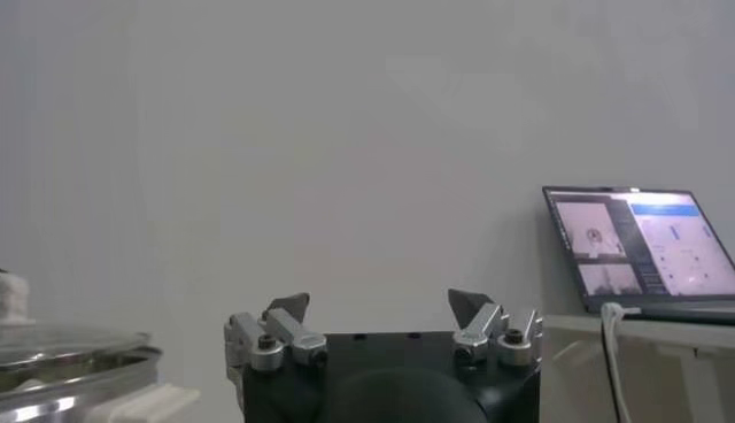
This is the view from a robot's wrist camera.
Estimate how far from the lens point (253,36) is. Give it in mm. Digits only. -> 710
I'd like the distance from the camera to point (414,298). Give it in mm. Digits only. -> 679
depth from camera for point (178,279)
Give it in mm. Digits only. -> 612
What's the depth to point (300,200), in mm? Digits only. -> 666
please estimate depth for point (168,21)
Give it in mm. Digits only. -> 689
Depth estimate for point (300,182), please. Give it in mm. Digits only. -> 673
